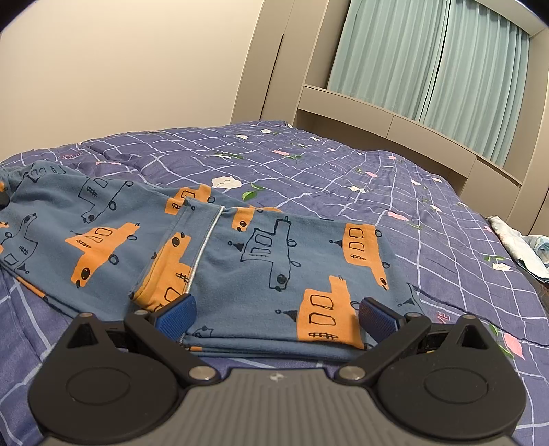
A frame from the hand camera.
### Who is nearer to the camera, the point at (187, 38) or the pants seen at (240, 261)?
the pants seen at (240, 261)

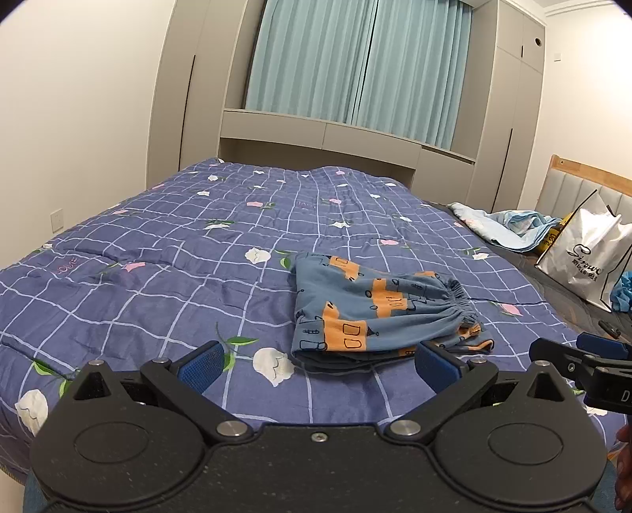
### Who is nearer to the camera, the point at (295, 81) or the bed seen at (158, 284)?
the bed seen at (158, 284)

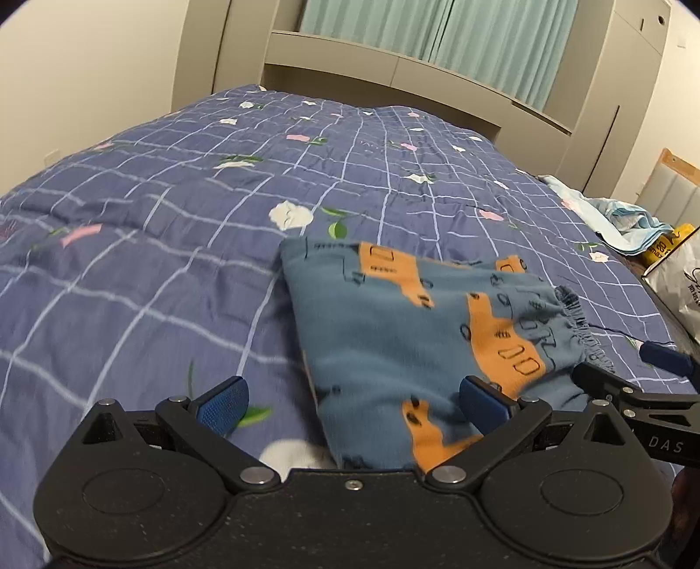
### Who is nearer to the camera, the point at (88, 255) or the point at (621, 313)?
the point at (88, 255)

